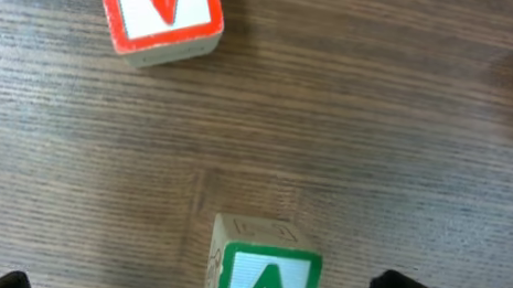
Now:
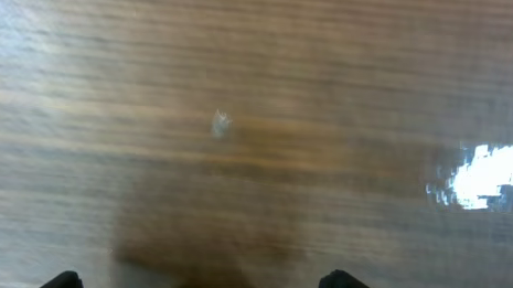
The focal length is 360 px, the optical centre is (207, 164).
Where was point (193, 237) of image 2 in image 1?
out of view
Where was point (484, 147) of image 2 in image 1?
out of view
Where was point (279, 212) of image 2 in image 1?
out of view
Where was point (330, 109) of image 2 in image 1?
out of view
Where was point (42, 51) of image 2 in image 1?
out of view
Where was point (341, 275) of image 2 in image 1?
on the gripper
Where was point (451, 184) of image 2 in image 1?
out of view
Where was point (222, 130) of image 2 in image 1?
out of view
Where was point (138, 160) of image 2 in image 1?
out of view
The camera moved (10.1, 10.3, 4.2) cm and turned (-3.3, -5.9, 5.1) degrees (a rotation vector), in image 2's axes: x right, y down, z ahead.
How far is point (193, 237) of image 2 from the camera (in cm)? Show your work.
In image 1: out of view, so can't triangulate
Estimated depth ≈ 10.9 cm
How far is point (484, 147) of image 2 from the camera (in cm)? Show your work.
In image 1: out of view, so can't triangulate
Estimated depth ≈ 10.1 cm
